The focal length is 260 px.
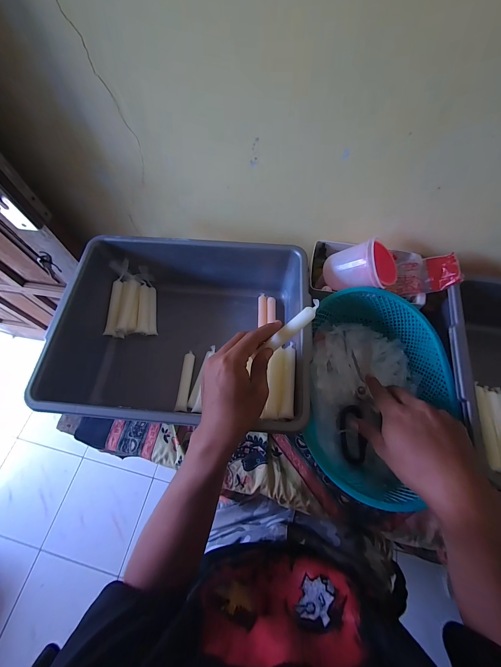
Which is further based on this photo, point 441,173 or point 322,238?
point 322,238

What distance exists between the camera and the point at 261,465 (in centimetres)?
41.5

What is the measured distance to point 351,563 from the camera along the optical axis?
0.412 m

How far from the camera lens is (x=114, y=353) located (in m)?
0.491

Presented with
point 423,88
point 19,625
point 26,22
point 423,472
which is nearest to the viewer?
point 423,472

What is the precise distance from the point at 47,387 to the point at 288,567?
0.413 meters

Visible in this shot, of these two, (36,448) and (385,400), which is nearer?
(385,400)

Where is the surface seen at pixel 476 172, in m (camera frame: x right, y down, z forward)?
(0.309, -0.220, 0.354)

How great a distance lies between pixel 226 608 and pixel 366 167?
0.577m

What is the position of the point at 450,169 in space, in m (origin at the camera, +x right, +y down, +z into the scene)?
(0.273, -0.225, 0.355)

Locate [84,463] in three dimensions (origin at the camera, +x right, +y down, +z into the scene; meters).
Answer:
(-0.656, 0.514, 1.022)

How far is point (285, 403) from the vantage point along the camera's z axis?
14.04 inches

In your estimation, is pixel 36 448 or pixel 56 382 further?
pixel 36 448

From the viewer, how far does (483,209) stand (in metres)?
0.389

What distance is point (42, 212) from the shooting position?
488mm

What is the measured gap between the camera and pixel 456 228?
1.364ft

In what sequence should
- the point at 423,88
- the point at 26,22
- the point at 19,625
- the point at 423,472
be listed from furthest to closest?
1. the point at 19,625
2. the point at 26,22
3. the point at 423,88
4. the point at 423,472

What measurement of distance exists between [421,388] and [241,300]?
353 millimetres

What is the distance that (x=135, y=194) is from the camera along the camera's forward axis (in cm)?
51.9

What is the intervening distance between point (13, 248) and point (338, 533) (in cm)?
89.5

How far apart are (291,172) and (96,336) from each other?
1.398 ft

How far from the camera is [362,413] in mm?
423

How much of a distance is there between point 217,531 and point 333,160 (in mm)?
647
